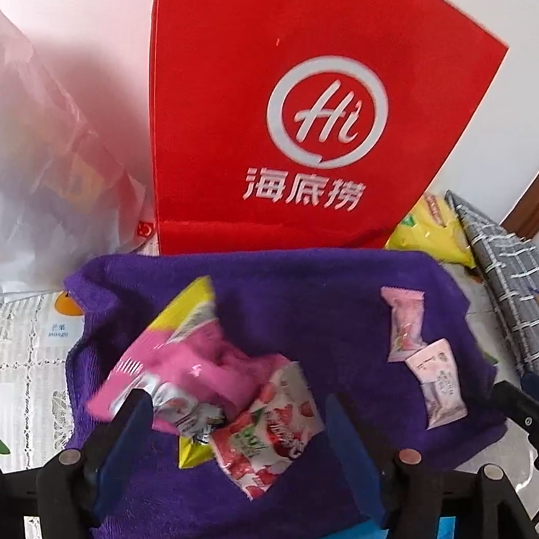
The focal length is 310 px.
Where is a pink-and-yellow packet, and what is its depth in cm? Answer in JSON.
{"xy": [174, 368], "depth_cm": 15.4}
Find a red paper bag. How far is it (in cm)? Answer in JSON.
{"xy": [306, 115], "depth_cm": 16.6}
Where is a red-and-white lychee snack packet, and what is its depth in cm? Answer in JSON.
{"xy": [270, 429], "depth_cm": 17.2}
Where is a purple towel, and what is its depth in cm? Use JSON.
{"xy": [296, 292], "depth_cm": 27.1}
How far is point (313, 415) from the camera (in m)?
0.200
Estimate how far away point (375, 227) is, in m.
0.259
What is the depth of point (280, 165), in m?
0.201
